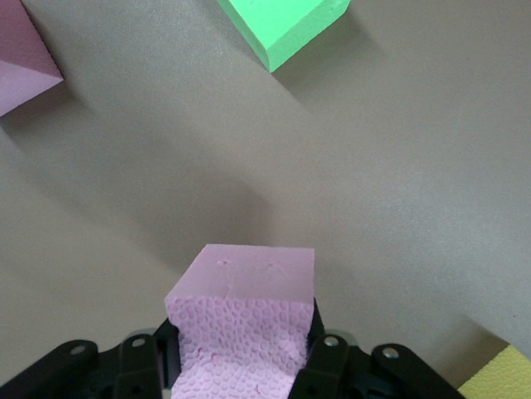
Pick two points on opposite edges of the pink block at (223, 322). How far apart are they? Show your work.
Actual span ~ 5.6 cm
Endpoints: (171, 322), (310, 322)
Apparent span = 310 - 171 = 139 px
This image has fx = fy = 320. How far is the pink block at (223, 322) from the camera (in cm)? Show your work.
Distance = focal length * actual span / apparent span = 320 * 5.6 / 139 = 12.9 cm
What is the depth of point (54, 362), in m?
0.101
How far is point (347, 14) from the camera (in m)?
0.203
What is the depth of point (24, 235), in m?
0.245
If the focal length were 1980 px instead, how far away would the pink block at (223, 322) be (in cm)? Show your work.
Distance = focal length * actual span / apparent span = 1980 * 5.6 / 139 = 79.8 cm
